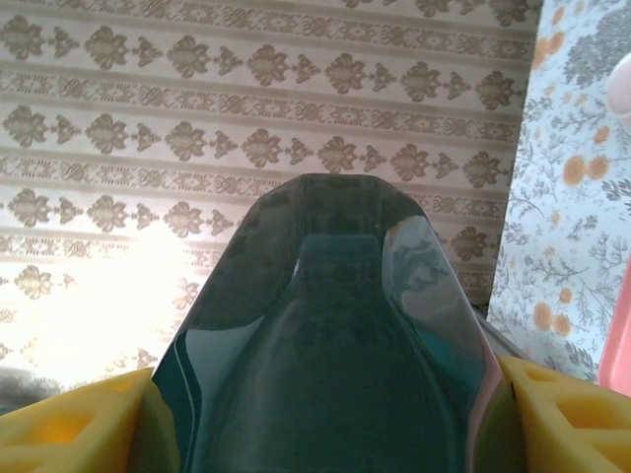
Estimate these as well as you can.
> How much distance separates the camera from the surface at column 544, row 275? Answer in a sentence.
Along the camera's viewing axis, the surface at column 544, row 275 is 53.9cm out.
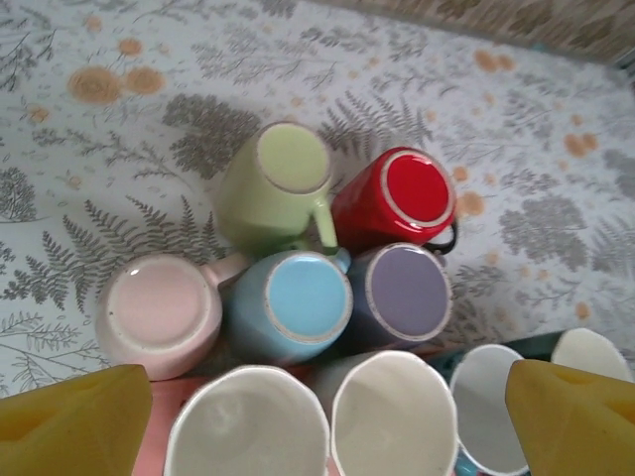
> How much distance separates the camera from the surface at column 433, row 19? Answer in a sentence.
Along the camera's viewing axis, the surface at column 433, row 19 is 56.1cm out.
